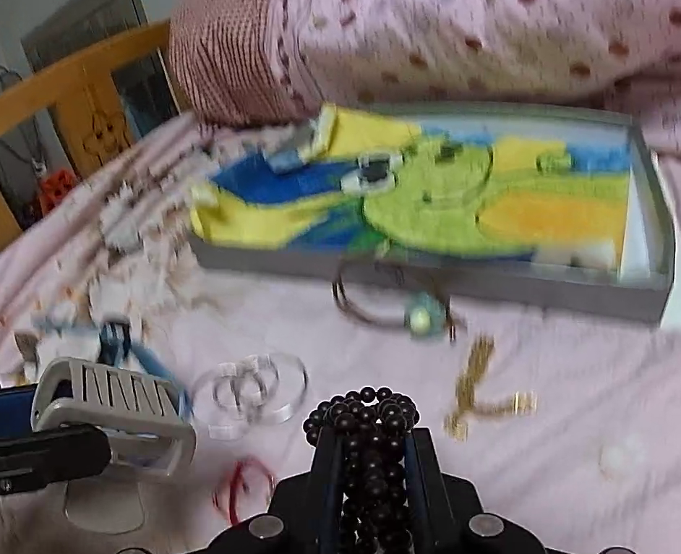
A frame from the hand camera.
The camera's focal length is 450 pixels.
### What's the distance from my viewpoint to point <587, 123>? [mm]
roughly 370 millimeters

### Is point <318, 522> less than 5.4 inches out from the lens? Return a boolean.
true

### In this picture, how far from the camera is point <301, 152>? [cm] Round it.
roughly 47 centimeters

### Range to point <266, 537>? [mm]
roughly 73 millimeters

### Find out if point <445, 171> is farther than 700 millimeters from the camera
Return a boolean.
false

